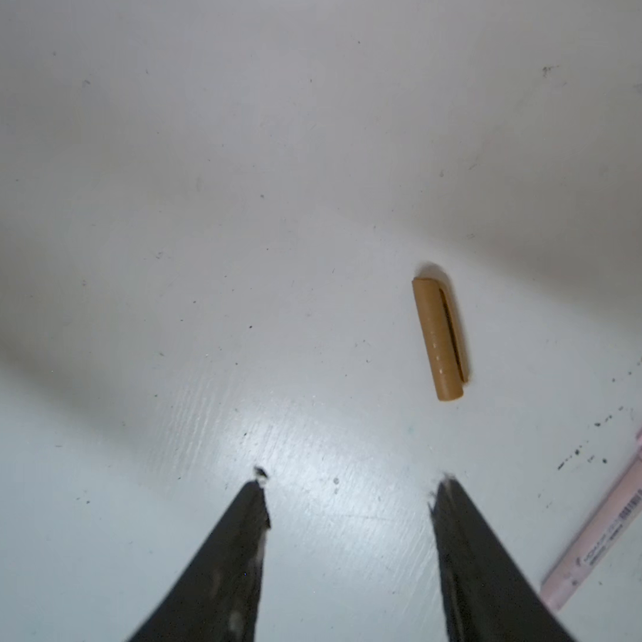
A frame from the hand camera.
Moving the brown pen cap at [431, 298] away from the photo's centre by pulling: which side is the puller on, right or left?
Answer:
right
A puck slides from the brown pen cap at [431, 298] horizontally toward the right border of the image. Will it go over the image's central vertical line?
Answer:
no
